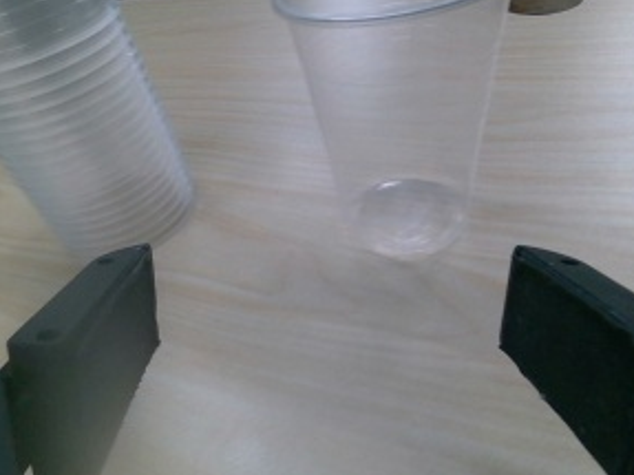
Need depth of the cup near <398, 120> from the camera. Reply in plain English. The cup near <398, 120> appears at a camera distance of 0.15 meters.
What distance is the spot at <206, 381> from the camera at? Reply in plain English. The range from the camera to the spot at <206, 381> is 0.16 meters.
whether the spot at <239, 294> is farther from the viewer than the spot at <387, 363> Yes.
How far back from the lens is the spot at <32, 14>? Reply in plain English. The distance from the camera to the spot at <32, 14> is 0.15 meters.
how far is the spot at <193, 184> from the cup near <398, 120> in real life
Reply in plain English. A straight line from the cup near <398, 120> to the spot at <193, 184> would be 0.12 meters long.
